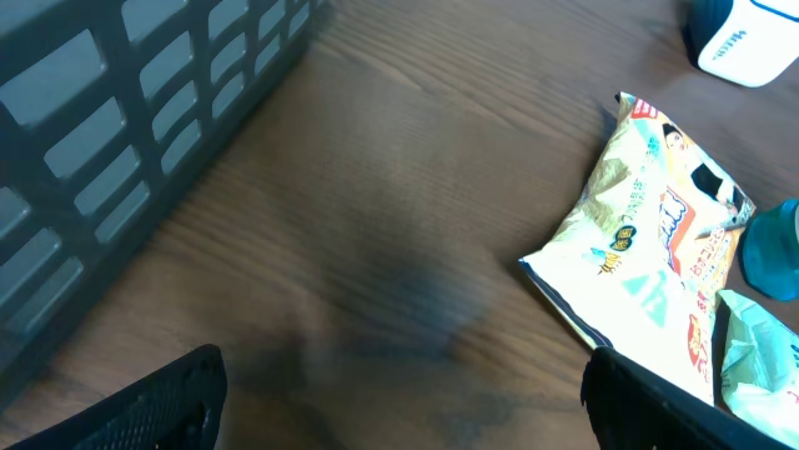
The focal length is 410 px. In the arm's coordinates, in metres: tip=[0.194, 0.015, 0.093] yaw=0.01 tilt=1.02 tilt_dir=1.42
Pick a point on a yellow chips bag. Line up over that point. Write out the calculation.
Yellow chips bag: pixel (649, 250)
Going straight down, the gripper lands at: (342, 415)
Error right in the image ≈ 0.148 m
Error up in the image ≈ 0.079 m
Image right, in the arm's axes = (cos(yaw), sin(yaw)) = (cos(0.01), sin(0.01)) = (1.000, 0.010)
Image up, in the arm's axes = (-sin(yaw), cos(yaw)) = (-0.010, 1.000)
Move = error right * image right + error up * image up = 0.148 * (1.000, 0.010) + 0.079 * (-0.010, 1.000) = (0.147, 0.080) m
Target = tip + move = (0.194, 0.015) + (0.147, 0.080) = (0.341, 0.095) m
Length of the move = sqrt(0.147^2 + 0.080^2) = 0.167 m
Lined up before moving (within 0.02 m)? 0.167 >= 0.02, so no
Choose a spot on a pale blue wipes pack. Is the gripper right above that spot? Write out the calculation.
Pale blue wipes pack: pixel (759, 366)
Going straight down, the gripper lands at: (342, 415)
Error right in the image ≈ 0.217 m
Error up in the image ≈ 0.029 m
Image right, in the arm's axes = (cos(yaw), sin(yaw)) = (cos(0.01), sin(0.01)) = (1.000, 0.010)
Image up, in the arm's axes = (-sin(yaw), cos(yaw)) = (-0.010, 1.000)
Move = error right * image right + error up * image up = 0.217 * (1.000, 0.010) + 0.029 * (-0.010, 1.000) = (0.217, 0.031) m
Target = tip + move = (0.194, 0.015) + (0.217, 0.031) = (0.411, 0.046) m
Length of the move = sqrt(0.217^2 + 0.031^2) = 0.219 m
Lined up (within 0.02 m)? 0.219 >= 0.02, so no
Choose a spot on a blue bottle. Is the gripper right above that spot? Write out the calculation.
Blue bottle: pixel (773, 244)
Going straight down, the gripper lands at: (342, 415)
Error right in the image ≈ 0.279 m
Error up in the image ≈ 0.112 m
Image right, in the arm's axes = (cos(yaw), sin(yaw)) = (cos(0.01), sin(0.01)) = (1.000, 0.010)
Image up, in the arm's axes = (-sin(yaw), cos(yaw)) = (-0.010, 1.000)
Move = error right * image right + error up * image up = 0.279 * (1.000, 0.010) + 0.112 * (-0.010, 1.000) = (0.278, 0.115) m
Target = tip + move = (0.194, 0.015) + (0.278, 0.115) = (0.472, 0.130) m
Length of the move = sqrt(0.278^2 + 0.115^2) = 0.301 m
Lined up (within 0.02 m)? 0.301 >= 0.02, so no
